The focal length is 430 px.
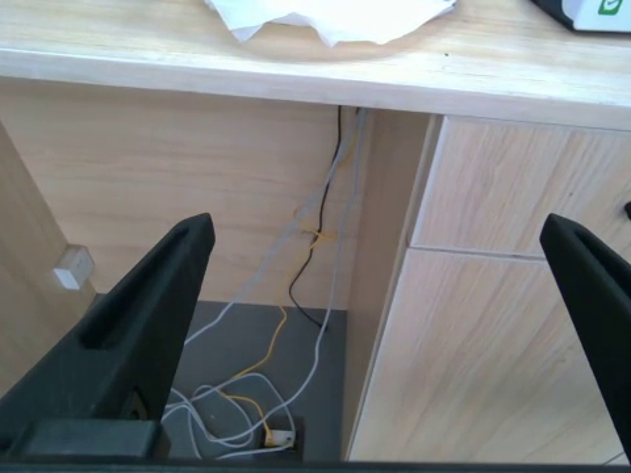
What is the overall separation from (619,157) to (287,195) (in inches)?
27.98

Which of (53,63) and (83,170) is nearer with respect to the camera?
(53,63)

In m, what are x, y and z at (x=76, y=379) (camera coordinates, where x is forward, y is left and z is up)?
(0.077, 0.041, -0.024)

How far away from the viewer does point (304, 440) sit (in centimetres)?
102.8

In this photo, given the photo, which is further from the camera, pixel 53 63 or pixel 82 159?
pixel 82 159

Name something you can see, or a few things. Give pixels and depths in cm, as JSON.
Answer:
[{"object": "drawers", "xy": [560, 197], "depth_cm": 34.2}]

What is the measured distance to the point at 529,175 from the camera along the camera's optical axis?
32.6cm

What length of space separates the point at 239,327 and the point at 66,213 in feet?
1.655

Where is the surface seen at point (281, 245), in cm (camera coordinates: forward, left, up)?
(107.6, 8.1, -2.3)

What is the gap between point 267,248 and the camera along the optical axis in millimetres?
1094

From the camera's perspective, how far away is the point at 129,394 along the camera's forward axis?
8.3cm

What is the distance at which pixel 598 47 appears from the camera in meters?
0.311

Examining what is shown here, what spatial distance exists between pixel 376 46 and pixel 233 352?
990 mm

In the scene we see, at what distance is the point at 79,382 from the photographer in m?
0.076

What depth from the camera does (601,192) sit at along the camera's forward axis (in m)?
0.333

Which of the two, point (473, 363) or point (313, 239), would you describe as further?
point (313, 239)

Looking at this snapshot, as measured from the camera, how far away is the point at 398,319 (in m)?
0.500

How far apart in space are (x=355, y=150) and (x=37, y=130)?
628mm
